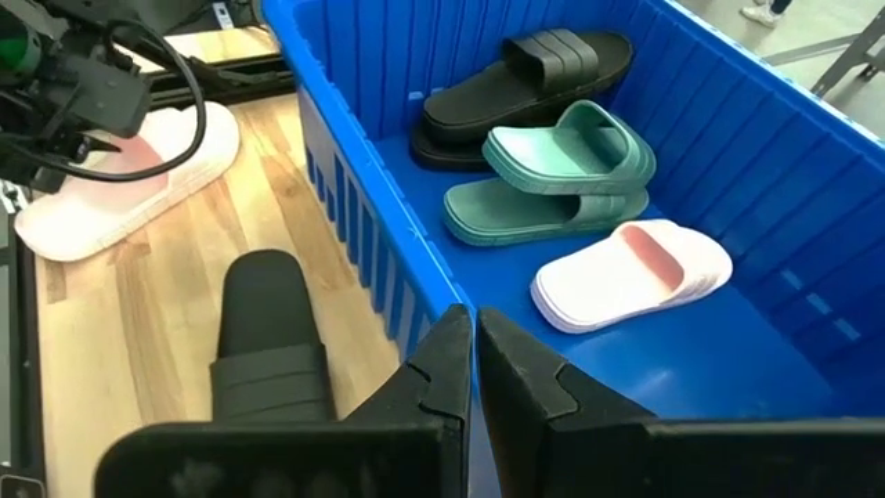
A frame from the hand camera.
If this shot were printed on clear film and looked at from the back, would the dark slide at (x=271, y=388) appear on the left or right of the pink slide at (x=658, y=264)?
right
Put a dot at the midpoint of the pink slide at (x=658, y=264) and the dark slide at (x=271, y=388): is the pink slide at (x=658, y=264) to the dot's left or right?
right
